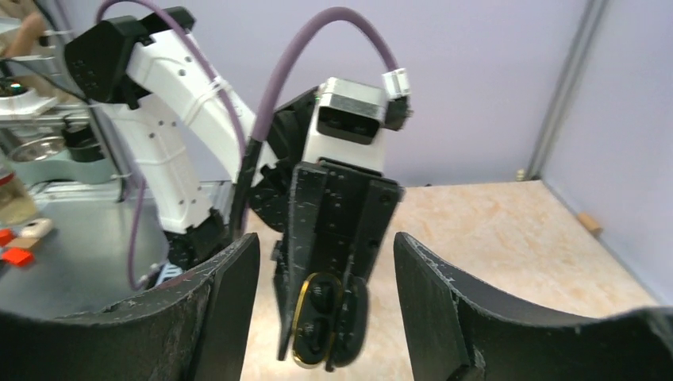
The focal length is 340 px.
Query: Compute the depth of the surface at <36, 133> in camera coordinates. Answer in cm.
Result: 111 centimetres
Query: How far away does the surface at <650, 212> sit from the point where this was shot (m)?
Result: 0.60 metres
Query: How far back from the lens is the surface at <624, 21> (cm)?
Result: 62 centimetres
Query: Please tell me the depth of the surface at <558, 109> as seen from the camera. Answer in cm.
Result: 78 centimetres
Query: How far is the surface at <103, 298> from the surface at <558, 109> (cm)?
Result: 100 centimetres
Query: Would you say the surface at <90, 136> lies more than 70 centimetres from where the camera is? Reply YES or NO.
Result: YES
